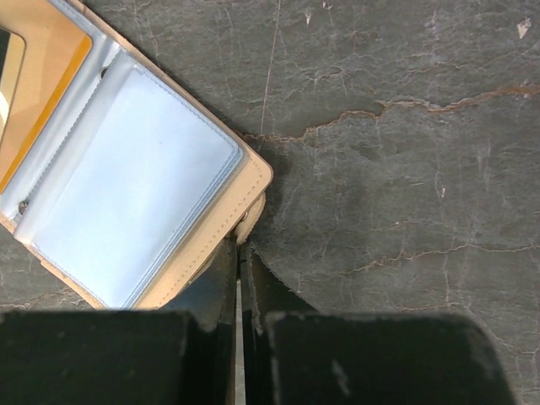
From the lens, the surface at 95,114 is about 0.14 m away.
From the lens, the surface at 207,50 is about 0.14 m away.
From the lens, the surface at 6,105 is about 0.14 m away.
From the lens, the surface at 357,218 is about 0.15 m away.
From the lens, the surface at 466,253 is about 0.15 m away.
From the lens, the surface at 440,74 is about 0.13 m away.
